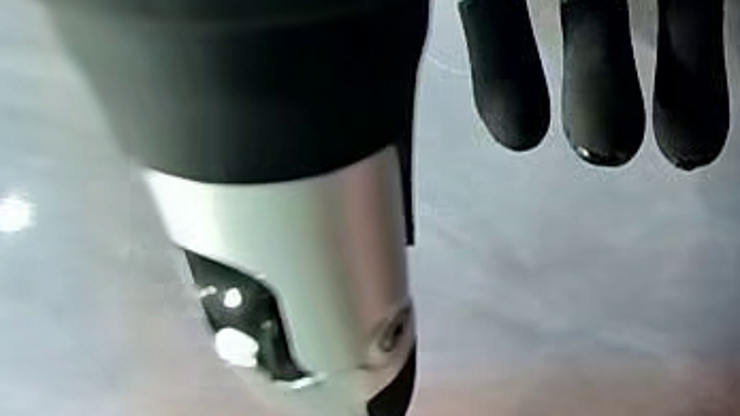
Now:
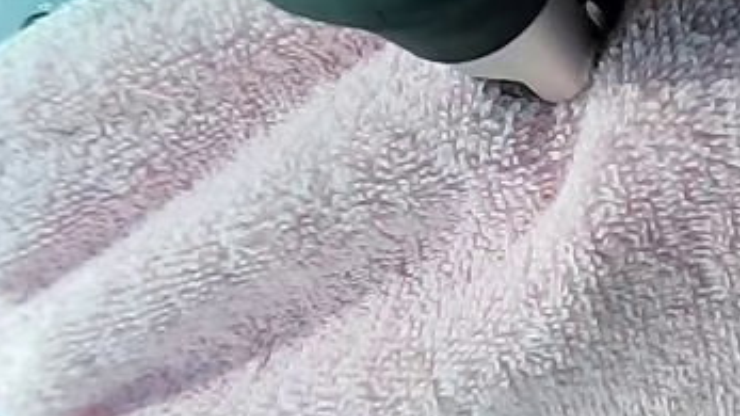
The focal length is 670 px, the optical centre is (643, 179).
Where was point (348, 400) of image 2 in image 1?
out of view
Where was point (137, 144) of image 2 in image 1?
out of view
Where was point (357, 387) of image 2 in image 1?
out of view
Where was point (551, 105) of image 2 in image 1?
out of view
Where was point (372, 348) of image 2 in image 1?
out of view
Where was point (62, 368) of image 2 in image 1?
out of view
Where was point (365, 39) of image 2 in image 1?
out of view
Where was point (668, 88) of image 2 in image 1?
out of view
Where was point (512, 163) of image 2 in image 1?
out of view
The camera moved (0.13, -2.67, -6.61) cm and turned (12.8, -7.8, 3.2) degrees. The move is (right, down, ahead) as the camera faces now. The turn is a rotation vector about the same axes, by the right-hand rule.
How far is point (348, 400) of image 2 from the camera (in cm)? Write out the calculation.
Same point in image 1: out of view, so can't triangulate
Depth ~ 12.0 cm
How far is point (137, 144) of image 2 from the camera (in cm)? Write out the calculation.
Same point in image 1: out of view, so can't triangulate
Depth ~ 11.7 cm
